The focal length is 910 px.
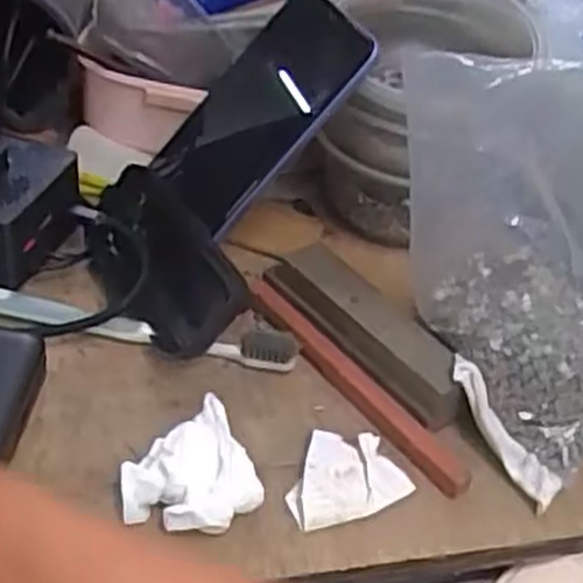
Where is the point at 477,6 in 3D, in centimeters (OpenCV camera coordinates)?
(10.9, -16.8, 52.9)

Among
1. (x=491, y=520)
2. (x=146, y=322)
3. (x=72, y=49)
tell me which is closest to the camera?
(x=491, y=520)

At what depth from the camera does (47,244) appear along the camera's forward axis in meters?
0.462

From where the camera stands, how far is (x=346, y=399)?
16.98 inches

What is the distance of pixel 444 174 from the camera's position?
45.4cm

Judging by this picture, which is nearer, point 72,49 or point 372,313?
point 372,313

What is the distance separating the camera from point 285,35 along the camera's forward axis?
18.91 inches

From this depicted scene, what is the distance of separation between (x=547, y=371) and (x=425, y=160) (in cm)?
12.3

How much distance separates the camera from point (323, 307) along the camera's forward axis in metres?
0.445

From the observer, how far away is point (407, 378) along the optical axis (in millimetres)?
415

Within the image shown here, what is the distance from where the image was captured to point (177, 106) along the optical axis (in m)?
0.502

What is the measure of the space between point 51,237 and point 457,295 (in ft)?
0.681

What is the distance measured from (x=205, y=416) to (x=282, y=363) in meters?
0.069

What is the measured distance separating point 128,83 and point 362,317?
7.60 inches

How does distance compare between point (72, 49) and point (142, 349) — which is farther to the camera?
point (72, 49)

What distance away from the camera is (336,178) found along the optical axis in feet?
1.896

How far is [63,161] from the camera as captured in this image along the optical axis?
18.11 inches

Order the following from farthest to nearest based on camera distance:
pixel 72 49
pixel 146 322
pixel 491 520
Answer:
1. pixel 72 49
2. pixel 146 322
3. pixel 491 520

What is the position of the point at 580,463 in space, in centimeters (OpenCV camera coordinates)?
(13.1, 7.8, 41.6)

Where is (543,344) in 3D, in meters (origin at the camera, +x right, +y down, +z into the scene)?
(0.112, 0.023, 0.405)

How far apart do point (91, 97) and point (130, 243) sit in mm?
108

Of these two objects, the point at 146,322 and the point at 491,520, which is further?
the point at 146,322

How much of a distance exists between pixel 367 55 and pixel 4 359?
0.222 m
